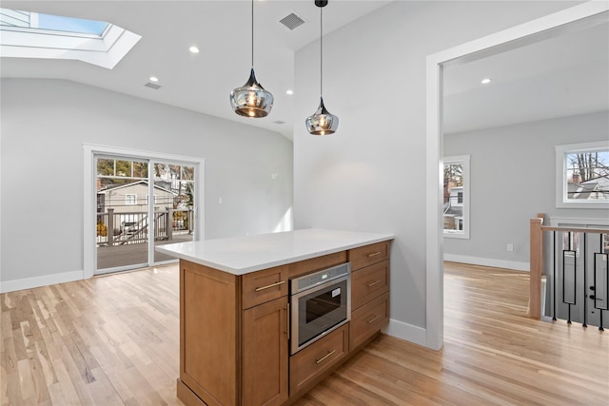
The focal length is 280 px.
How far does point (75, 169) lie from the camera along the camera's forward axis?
13.8 feet

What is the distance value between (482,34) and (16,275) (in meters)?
5.92

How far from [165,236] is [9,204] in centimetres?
211

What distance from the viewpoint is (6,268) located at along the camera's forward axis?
370 cm

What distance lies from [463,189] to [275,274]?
5.48 meters

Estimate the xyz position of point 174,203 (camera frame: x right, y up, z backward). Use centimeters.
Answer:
(-253, -2, -540)

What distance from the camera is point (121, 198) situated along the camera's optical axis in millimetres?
4754

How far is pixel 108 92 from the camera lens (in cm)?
449

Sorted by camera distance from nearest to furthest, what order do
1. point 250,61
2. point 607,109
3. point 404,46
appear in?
point 404,46 < point 250,61 < point 607,109

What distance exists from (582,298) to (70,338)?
280 inches

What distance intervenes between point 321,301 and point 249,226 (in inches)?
196

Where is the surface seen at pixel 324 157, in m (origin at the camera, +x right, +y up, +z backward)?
(0.21, 0.50, -3.02)

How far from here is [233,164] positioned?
6215 mm

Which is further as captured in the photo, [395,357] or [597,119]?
[597,119]

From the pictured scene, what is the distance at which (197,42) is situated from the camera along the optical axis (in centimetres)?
319

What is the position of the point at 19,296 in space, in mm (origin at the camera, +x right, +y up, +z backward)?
(-3620, -1184, -3525)

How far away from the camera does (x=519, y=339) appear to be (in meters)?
2.39

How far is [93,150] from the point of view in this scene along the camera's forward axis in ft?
14.3

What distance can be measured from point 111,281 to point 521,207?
697cm

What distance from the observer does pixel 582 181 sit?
4645 mm

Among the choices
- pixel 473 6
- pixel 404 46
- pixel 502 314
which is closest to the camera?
pixel 473 6

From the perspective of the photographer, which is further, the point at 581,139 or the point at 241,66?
the point at 581,139

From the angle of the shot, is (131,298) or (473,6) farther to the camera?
(131,298)
